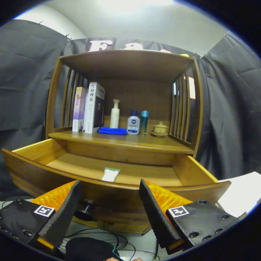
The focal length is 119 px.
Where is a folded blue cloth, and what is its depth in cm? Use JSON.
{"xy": [112, 130], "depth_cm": 55.2}
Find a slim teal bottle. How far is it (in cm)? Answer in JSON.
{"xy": [143, 122], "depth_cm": 58.5}
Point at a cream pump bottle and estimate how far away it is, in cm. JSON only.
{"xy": [115, 113], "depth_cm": 59.9}
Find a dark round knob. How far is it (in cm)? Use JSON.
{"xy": [86, 209], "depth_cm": 15.7}
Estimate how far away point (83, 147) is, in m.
0.51
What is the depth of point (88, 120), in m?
0.52
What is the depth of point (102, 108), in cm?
63.7
